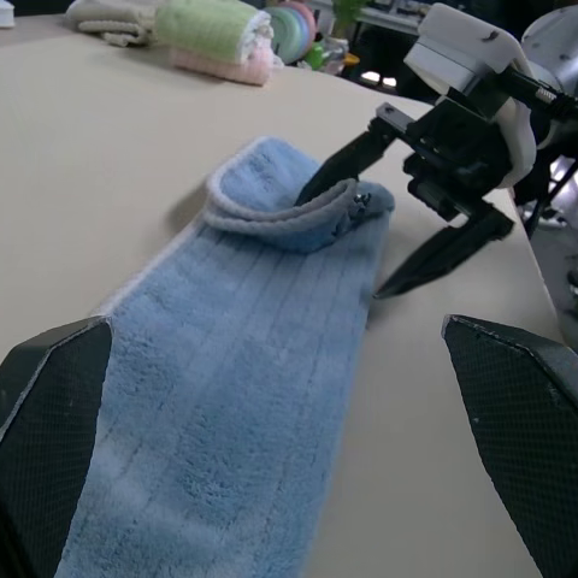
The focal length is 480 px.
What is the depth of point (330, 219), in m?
0.281
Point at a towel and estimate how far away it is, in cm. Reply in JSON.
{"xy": [219, 30], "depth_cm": 56.2}
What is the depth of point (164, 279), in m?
0.236
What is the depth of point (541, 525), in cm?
6.9
